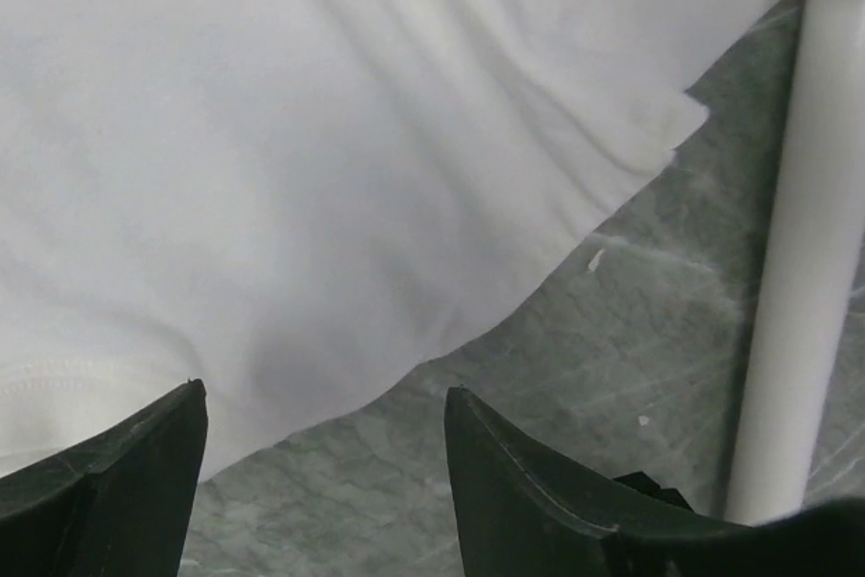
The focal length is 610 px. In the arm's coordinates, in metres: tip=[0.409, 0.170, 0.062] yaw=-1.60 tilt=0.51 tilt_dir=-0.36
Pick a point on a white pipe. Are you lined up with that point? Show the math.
White pipe: at (860, 21)
Spot straight below the gripper: (301, 319)
Gap right in the image ≈ 0.159 m
Gap up in the image ≈ 0.088 m
Image right, in the arm's axes = (cos(yaw), sin(yaw)) = (cos(-1.60), sin(-1.60)) = (-0.029, -1.000)
Image up, in the arm's axes = (-sin(yaw), cos(yaw)) = (1.000, -0.029)
Move = gap right × image right + gap up × image up = 0.159 × (-0.029, -1.000) + 0.088 × (1.000, -0.029) = (0.083, -0.162) m
Target = tip + move = (0.409, 0.170) + (0.083, -0.162) = (0.492, 0.008) m
Distance to move = √(0.083² + (-0.162)²) = 0.182 m
Lined up (within 0.02 m)? 0.182 ≥ 0.02, so no
